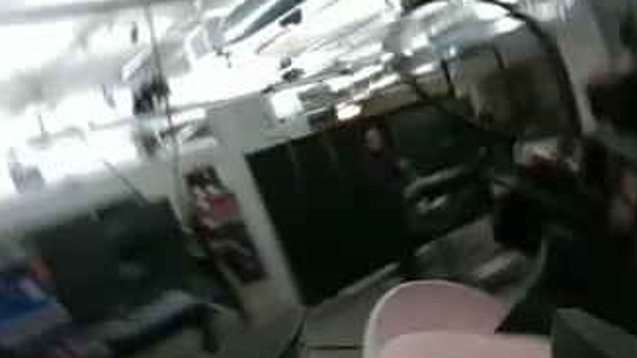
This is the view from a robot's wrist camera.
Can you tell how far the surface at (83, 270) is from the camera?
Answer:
311.2 cm
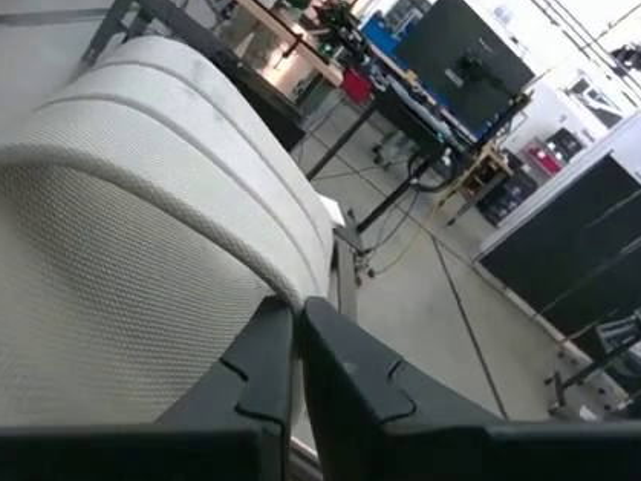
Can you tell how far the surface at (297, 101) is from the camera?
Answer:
299.8 cm
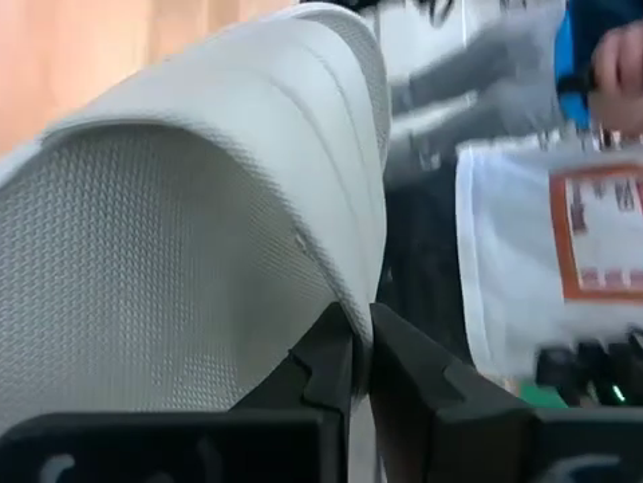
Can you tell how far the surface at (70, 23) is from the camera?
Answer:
22.5 cm
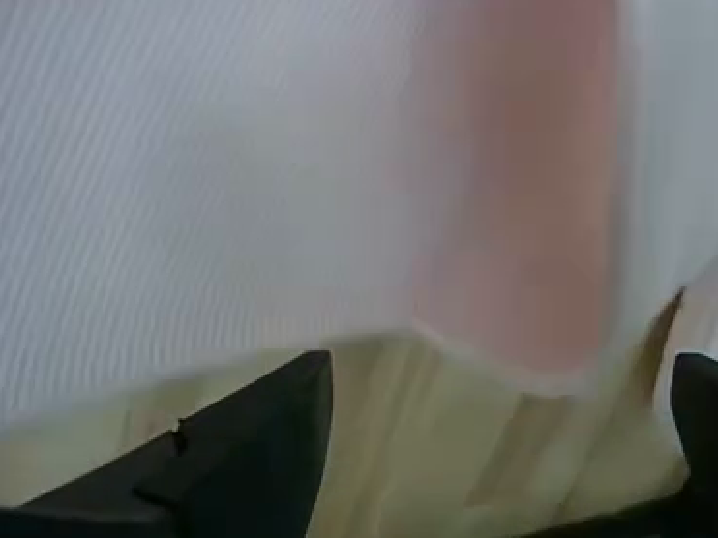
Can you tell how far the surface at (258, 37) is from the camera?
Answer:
10.0 cm
